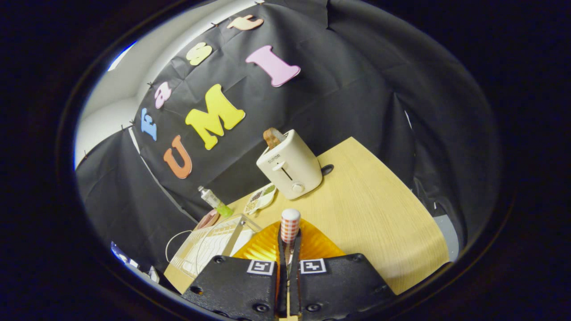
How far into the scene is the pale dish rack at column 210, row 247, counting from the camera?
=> 36.6cm
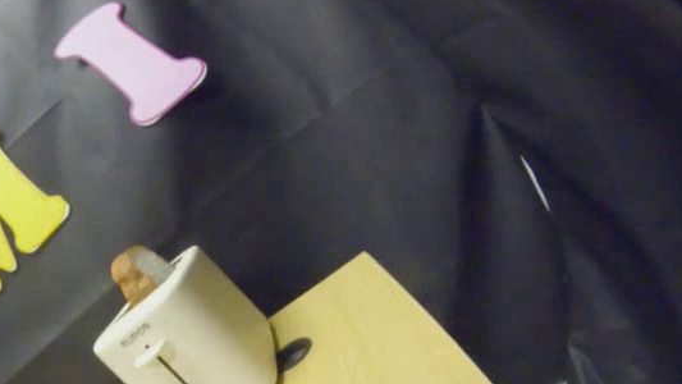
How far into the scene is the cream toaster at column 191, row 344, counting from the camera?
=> 30.9cm
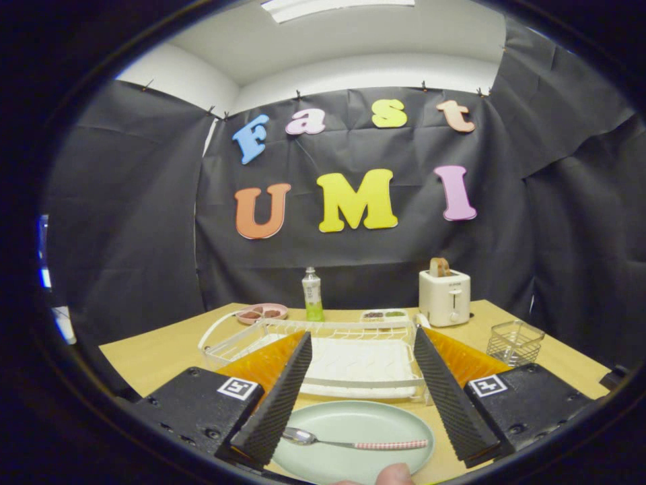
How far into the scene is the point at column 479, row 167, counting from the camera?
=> 79.9cm
